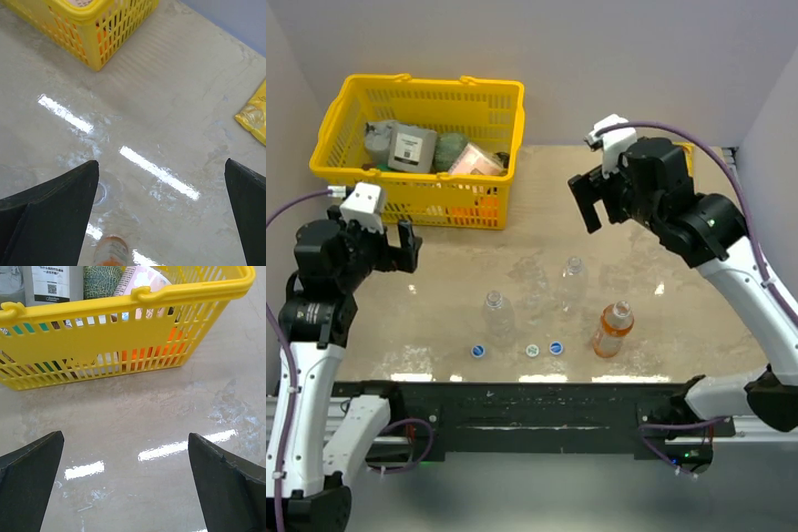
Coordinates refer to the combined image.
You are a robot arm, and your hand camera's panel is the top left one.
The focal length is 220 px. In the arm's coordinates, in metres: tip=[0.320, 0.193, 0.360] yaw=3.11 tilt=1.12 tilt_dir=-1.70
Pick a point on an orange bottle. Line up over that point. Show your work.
Orange bottle: at (111, 249)
Where the gripper would land: (134, 181)
Gap right in the picture ≈ -0.039 m
Gap up in the picture ≈ -0.120 m
Picture right, in the arm's axes = (cos(yaw), sin(yaw)) = (cos(3.11), sin(3.11)) = (-1.000, 0.032)
Picture up, in the arm's axes = (-sin(yaw), cos(yaw)) = (-0.032, -1.000)
Move = gap right * picture right + gap up * picture up = -0.039 * (-1.000, 0.032) + (-0.120) * (-0.032, -1.000) = (0.043, 0.119) m
Goal = tip + move = (0.320, 0.193) + (0.043, 0.119) = (0.363, 0.312) m
Length of the move = sqrt(0.043^2 + 0.119^2) = 0.127 m
Lined up to begin with (within 0.02 m)? 0.127 >= 0.02, so no
